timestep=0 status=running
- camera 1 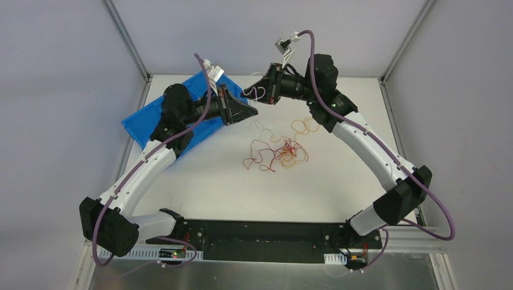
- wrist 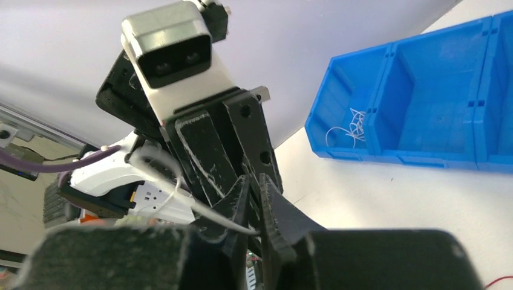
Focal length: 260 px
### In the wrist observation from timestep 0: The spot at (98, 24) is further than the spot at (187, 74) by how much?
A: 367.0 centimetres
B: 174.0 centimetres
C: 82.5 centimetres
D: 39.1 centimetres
D

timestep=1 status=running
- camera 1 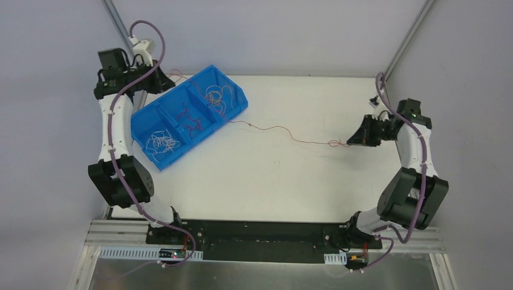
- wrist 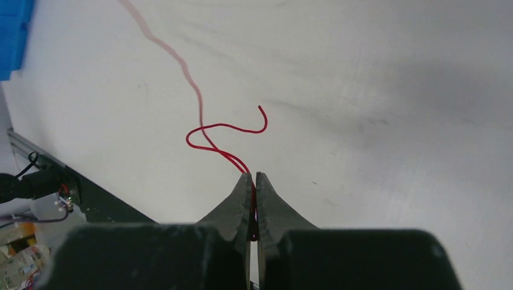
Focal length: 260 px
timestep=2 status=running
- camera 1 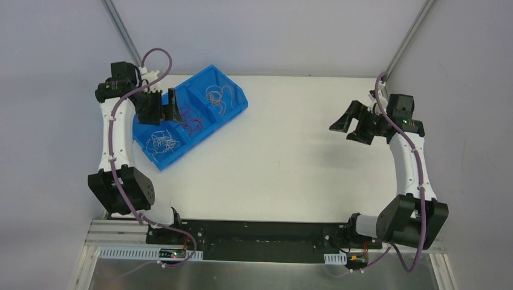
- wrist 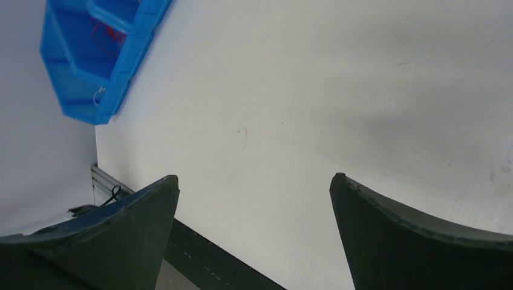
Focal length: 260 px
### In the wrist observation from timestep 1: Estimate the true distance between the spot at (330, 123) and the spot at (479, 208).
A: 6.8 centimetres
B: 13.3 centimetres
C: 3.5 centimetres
B

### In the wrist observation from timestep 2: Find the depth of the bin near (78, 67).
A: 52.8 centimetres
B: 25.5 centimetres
A

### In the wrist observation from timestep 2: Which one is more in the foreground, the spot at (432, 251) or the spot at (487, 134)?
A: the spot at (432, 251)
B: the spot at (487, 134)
A

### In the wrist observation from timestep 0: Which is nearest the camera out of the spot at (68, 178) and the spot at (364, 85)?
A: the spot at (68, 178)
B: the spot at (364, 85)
A

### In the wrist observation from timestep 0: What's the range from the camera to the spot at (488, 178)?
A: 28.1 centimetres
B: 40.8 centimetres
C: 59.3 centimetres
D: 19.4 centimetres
B

